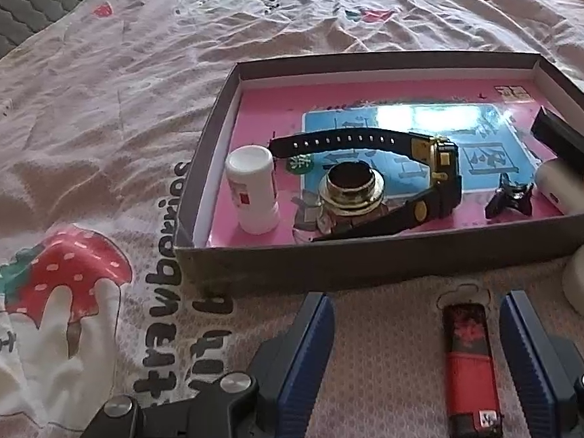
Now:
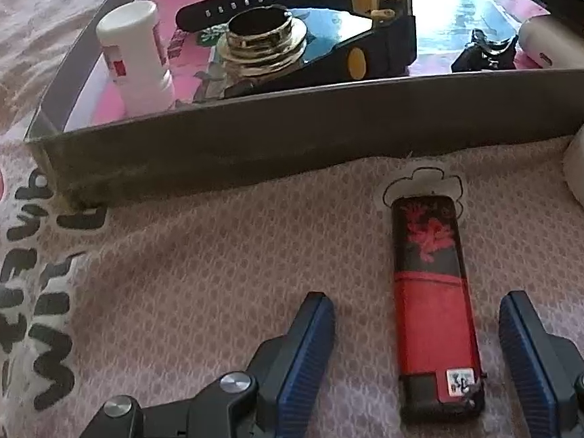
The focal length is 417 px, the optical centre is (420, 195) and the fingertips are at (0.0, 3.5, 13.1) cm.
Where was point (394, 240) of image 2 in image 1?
[444, 333]
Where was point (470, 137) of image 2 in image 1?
[497, 262]
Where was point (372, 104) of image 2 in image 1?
[433, 245]
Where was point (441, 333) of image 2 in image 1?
[475, 389]
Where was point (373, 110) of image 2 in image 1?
[434, 249]
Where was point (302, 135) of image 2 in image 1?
[385, 263]
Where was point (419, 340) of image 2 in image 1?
[461, 393]
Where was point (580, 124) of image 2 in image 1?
[576, 248]
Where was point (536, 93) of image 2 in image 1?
[546, 231]
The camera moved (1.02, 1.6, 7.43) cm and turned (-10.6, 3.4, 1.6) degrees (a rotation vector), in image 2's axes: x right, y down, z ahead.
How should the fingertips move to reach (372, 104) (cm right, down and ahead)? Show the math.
In image 1: (433, 245)
Lens distortion: small
With the camera's turn undone = (433, 245) rotated by (10.6, -3.4, -1.6) degrees = (408, 168)
Parallax in y = 168 - 104 = 64 px
Pixels from centre = 168 - 195 = -27 px
Depth = (focal length × move down - pixels from centre × move ahead) / parallax = (417 × 1.6 - (-27) × 7.43) / 64 = (667.2 - (-200.61)) / 64 = 867.81 / 64 = 13.6 cm
Right of the camera = (x - centre x) × depth / focal length = (372 - 420) × 13.6 / 417 = -1.6 cm
Down from the camera = (y - centre y) × depth / focal length = (104 - 195) × 13.6 / 417 = -3.0 cm
Offset = (right, down, depth) - fingertips = (-1.6, -3.0, 13.6) - (0.0, 3.5, 13.1) = (-1.6, -6.5, 0.5) cm
Is that point where the fingertips would close? no
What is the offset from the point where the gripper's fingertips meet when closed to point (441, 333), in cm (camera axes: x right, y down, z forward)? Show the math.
In image 1: (475, 389)
Lens distortion: too large to triangulate
Depth by eye ≈ 11.4 cm
Right of the camera = (x - centre x) × depth / focal length = (441 - 420) × 11.4 / 417 = 0.6 cm
Down from the camera = (y - centre y) × depth / focal length = (333 - 195) × 11.4 / 417 = 3.8 cm
Offset = (right, down, depth) - fingertips = (0.6, 3.8, 11.4) - (0.0, 3.5, 13.1) = (0.6, 0.3, -1.7) cm
Is that point where the fingertips would close? yes
